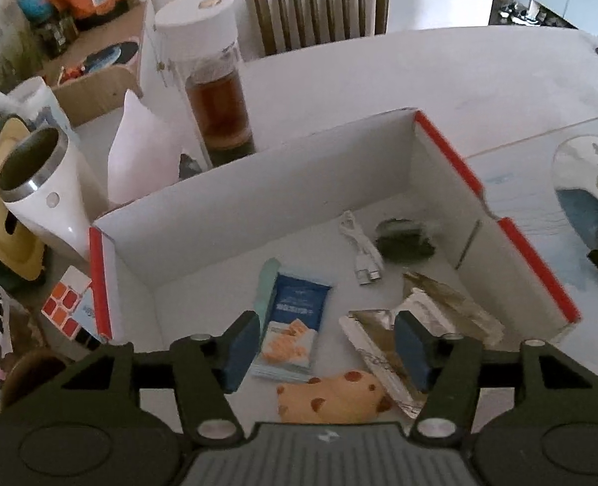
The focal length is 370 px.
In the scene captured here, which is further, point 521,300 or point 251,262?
point 251,262

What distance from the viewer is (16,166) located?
0.29m

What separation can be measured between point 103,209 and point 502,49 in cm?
66.9

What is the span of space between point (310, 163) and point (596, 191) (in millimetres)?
355

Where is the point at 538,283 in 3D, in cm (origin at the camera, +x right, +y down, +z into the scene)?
(15.8, 2.8, 21.0)

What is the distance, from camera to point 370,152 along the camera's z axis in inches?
12.38

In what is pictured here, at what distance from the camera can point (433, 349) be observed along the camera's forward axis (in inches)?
3.73

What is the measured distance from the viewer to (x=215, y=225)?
0.32 meters

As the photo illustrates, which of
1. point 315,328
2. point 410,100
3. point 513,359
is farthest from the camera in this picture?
point 410,100

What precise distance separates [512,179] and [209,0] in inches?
14.11

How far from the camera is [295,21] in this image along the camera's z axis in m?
0.97

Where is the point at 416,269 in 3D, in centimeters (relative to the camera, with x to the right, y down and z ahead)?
(10.6, 2.4, 32.7)

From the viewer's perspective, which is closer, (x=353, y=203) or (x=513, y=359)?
(x=513, y=359)

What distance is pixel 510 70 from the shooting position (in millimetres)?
492

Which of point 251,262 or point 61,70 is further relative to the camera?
point 61,70

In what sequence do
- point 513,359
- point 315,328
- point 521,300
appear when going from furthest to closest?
point 315,328
point 521,300
point 513,359

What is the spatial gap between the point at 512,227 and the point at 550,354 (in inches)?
7.13

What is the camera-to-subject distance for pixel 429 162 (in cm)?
30.7

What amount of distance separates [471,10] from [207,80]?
4.287 feet

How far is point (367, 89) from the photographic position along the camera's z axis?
47.7 cm

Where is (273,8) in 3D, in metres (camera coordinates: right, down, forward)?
(-0.088, -0.670, 0.920)

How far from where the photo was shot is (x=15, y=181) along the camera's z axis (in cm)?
28.7

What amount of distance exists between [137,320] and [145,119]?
0.19m
